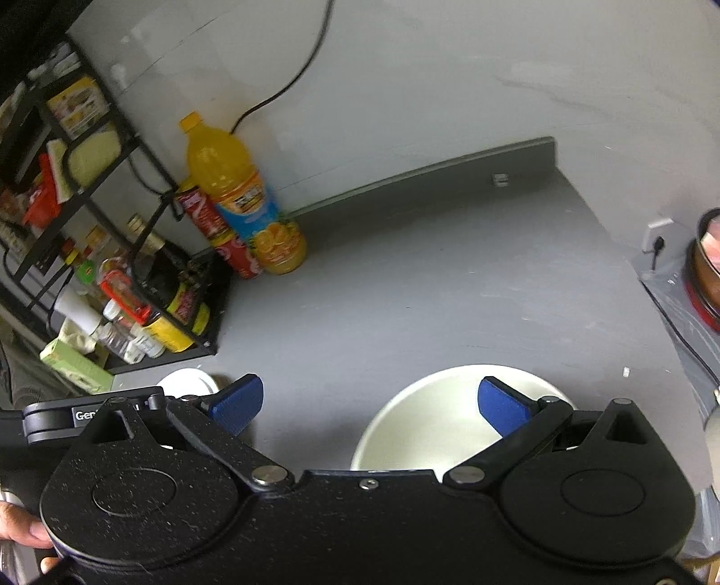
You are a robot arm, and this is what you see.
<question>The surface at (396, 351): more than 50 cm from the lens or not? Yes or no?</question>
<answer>No</answer>
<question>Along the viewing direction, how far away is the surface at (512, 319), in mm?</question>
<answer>About 329 mm from the camera.</answer>
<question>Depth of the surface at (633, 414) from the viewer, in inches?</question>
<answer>The surface at (633, 414) sits about 2.6 in away.</answer>
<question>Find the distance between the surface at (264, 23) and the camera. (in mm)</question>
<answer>Depth: 298 mm.</answer>
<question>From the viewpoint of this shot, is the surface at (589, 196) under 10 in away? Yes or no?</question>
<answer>No</answer>
